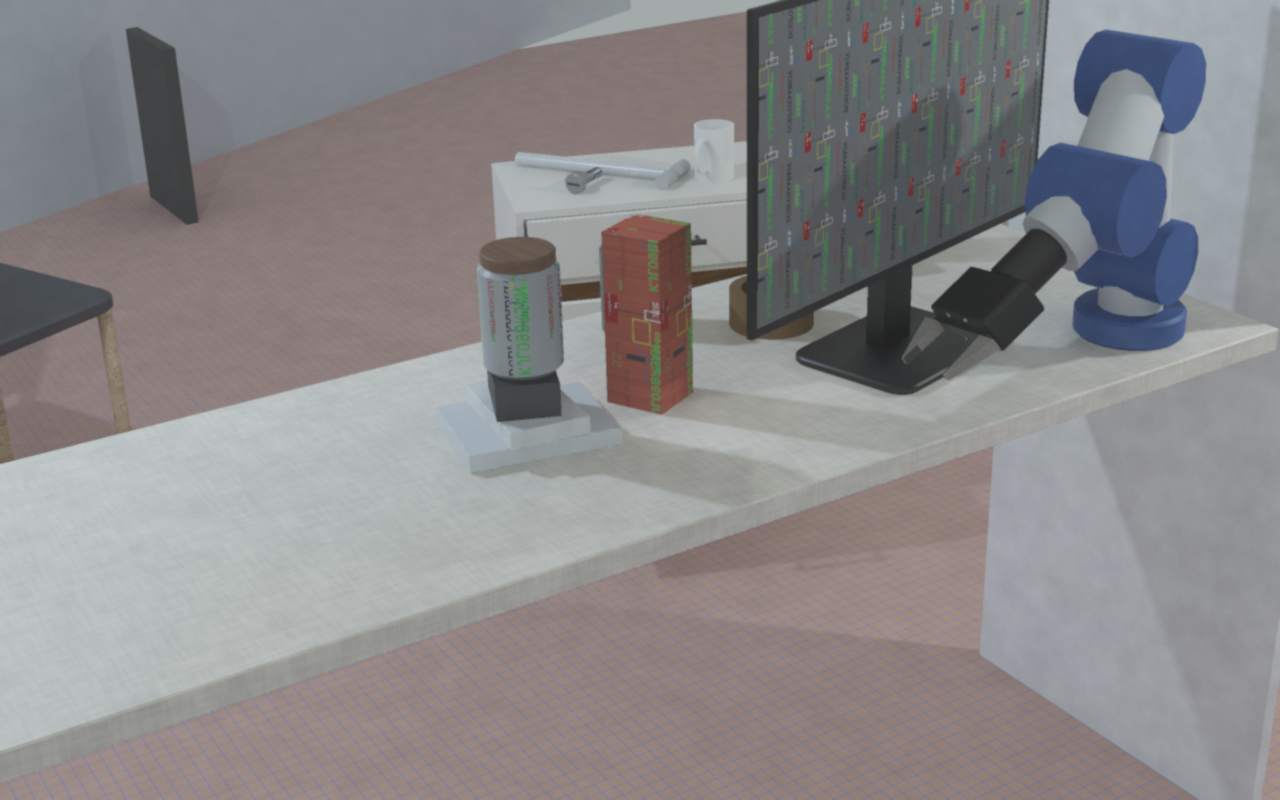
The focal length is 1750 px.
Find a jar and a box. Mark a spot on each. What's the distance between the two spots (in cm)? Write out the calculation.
Jar: at (520, 308), depth ≈ 180.0 cm
Box: at (648, 312), depth ≈ 189.9 cm
Offset in the image plane ≈ 13.2 cm
Depth offset = 189.9 − 180.0 = 9.9 cm
Distance = √(offset in the image plane² + depth offset²) = √(13.2² + 9.9²) = 16.5 cm
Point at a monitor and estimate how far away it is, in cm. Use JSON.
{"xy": [881, 162], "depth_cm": 194.5}
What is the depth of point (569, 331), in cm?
217.1
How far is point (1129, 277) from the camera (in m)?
2.047
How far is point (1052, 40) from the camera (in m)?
2.426
